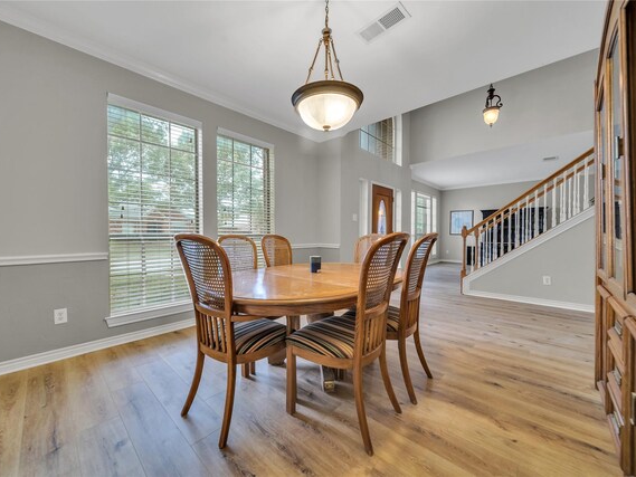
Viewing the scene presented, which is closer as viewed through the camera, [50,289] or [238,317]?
[238,317]

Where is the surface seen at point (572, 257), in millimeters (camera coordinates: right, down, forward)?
(3311, 250, 3662)

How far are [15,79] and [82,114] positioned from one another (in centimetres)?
40

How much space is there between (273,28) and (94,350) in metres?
3.05

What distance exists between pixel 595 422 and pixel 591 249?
2985mm

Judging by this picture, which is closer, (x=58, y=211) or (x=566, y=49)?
(x=58, y=211)

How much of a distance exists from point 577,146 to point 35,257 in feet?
25.9

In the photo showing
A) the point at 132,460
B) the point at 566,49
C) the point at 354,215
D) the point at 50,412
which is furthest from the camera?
the point at 354,215

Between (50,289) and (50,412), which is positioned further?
(50,289)

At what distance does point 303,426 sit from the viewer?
1.38m

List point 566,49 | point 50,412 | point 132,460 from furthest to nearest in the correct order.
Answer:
point 566,49, point 50,412, point 132,460

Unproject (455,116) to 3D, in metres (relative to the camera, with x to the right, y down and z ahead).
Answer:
(2.84, -2.53, 5.71)

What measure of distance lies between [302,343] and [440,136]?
601cm

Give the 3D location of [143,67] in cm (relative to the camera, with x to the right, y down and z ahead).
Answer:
(-167, -163, 247)

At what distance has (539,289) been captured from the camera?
3.89 m

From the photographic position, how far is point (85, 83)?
2.18 metres

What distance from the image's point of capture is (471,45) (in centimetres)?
235

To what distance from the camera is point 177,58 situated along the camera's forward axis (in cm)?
243

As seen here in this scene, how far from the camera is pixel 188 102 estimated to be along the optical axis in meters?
2.84

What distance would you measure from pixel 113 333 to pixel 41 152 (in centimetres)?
159

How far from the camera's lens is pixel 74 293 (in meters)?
2.11

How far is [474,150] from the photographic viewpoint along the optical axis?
550cm

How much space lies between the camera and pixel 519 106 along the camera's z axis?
504cm
